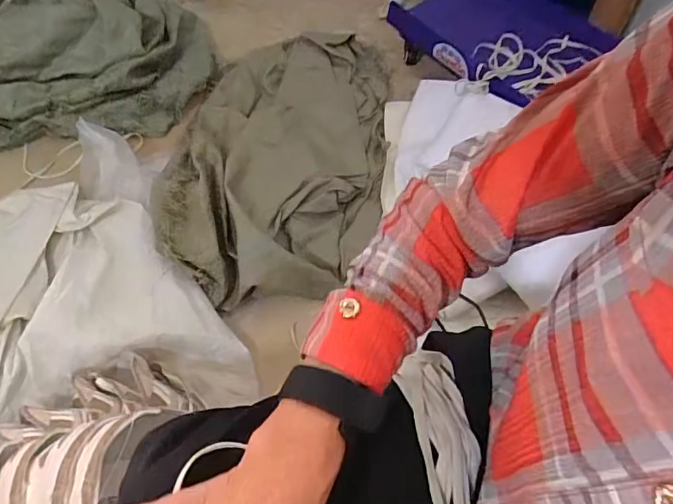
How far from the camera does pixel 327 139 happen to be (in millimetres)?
1050

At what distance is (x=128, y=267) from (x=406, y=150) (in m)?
0.611

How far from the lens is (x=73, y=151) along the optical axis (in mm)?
954

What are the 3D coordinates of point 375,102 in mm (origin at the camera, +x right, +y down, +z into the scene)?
(82, -336, 1116)

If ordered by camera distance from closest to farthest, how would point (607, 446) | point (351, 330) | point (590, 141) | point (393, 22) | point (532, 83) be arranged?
point (607, 446) → point (590, 141) → point (351, 330) → point (532, 83) → point (393, 22)

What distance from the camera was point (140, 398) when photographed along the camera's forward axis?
648mm

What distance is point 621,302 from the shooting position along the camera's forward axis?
0.732ft

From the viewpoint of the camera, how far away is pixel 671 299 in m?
0.205

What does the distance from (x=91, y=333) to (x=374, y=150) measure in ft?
2.100

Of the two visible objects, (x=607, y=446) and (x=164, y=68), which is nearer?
(x=607, y=446)

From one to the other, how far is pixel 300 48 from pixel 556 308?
0.978 m

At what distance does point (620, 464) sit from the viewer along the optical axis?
0.223 m

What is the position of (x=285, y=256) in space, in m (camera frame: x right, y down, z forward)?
(-0.086, 0.008, 0.797)

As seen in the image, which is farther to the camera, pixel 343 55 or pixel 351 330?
pixel 343 55

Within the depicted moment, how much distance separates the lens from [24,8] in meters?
0.937

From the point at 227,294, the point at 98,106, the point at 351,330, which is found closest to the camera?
the point at 351,330

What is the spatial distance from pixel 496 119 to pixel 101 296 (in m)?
0.854

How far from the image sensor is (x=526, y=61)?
1190mm

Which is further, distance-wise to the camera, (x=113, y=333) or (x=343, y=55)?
(x=343, y=55)

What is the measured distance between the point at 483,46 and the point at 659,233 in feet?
3.622

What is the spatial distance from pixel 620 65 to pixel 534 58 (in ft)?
3.504

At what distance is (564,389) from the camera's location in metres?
0.246

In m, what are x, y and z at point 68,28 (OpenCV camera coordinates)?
(-0.540, -0.452, 0.914)
